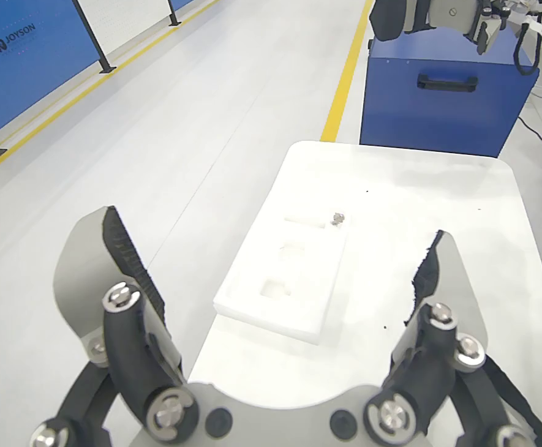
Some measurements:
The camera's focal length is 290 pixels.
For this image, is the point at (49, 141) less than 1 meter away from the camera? No
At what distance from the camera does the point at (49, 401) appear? Approx. 1.06 meters
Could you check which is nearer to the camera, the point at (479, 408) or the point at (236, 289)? The point at (479, 408)
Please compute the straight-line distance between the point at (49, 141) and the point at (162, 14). Approx. 2.52 meters
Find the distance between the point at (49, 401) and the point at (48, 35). Approx. 2.95 meters
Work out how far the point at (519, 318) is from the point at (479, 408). Approx. 0.58 meters
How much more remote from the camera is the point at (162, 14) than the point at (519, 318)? Approx. 3.22 meters
